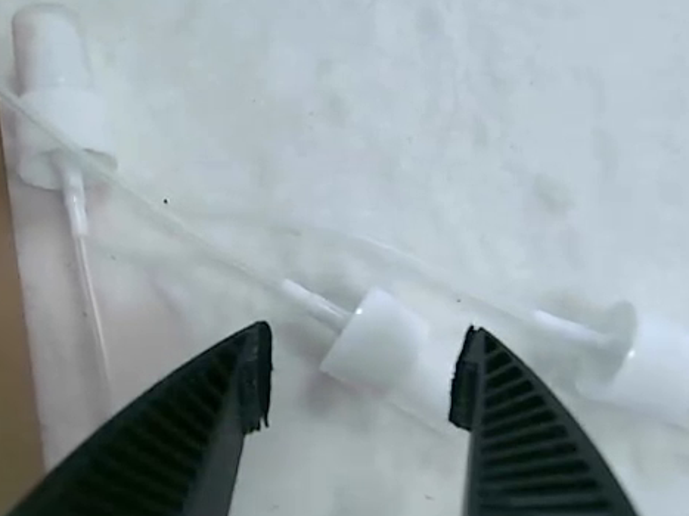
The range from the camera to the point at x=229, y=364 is 12.6 cm.
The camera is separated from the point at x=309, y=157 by 18.0 cm.
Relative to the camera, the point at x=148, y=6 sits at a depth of 19.0 cm.
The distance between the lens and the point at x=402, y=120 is 18.2 cm.
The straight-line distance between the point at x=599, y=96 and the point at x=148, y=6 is 12.8 cm.
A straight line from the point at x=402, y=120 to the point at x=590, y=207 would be 5.4 cm long.
